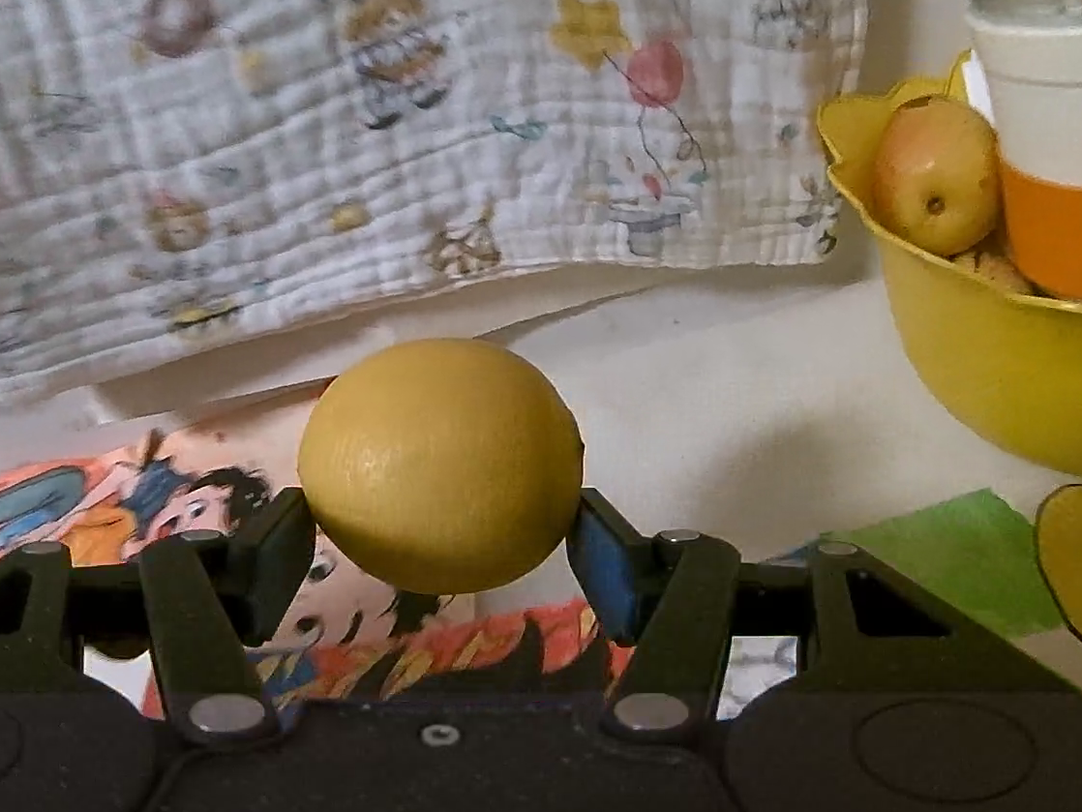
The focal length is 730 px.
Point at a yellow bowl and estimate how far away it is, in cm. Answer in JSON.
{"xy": [1015, 379], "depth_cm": 16.6}
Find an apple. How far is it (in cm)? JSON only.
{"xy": [934, 187], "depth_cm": 20.4}
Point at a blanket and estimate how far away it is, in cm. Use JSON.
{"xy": [238, 31], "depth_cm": 26.4}
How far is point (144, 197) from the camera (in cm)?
30.0
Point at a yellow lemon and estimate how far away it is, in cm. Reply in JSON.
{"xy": [438, 465], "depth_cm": 11.7}
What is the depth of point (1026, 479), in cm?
19.1
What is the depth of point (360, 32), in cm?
26.3
